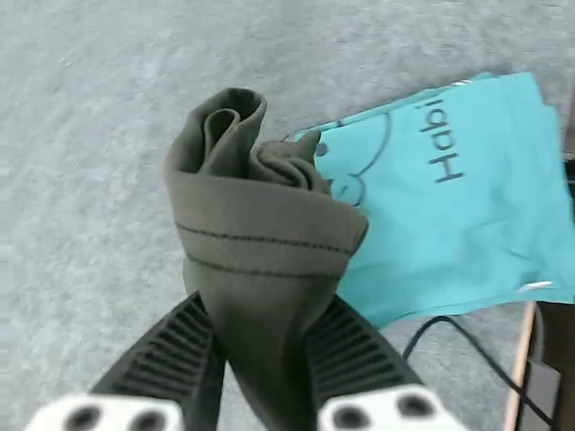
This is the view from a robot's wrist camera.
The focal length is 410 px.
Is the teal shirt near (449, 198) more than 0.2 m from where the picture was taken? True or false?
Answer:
True
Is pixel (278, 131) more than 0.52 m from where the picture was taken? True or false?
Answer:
False
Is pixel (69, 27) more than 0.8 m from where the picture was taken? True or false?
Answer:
False
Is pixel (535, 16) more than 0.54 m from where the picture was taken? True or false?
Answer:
False
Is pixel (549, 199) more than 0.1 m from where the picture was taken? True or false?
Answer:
True
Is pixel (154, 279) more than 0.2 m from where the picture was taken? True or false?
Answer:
True
